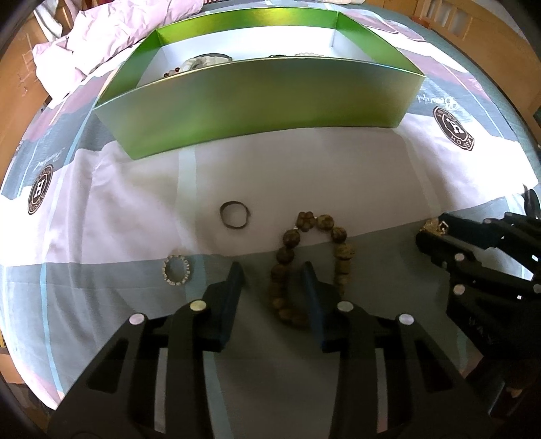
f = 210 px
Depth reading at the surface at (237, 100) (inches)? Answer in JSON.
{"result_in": 5.2}
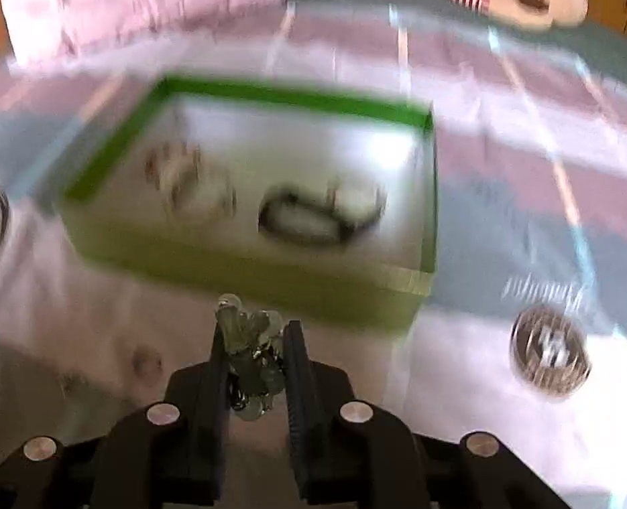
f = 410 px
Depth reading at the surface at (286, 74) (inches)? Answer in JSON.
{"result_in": 20.4}
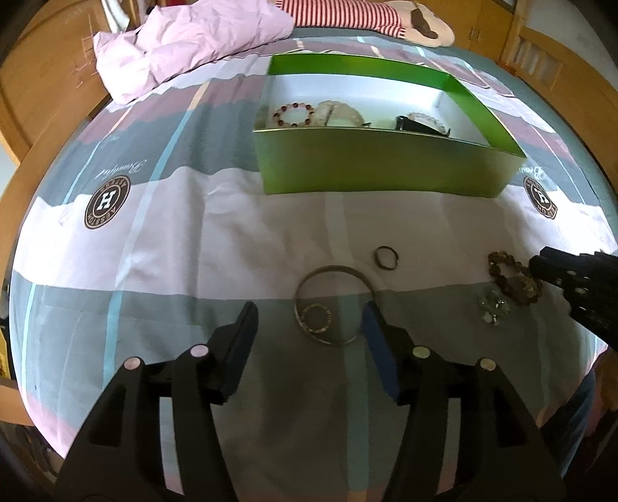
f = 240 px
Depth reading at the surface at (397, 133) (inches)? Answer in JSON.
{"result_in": 6.0}
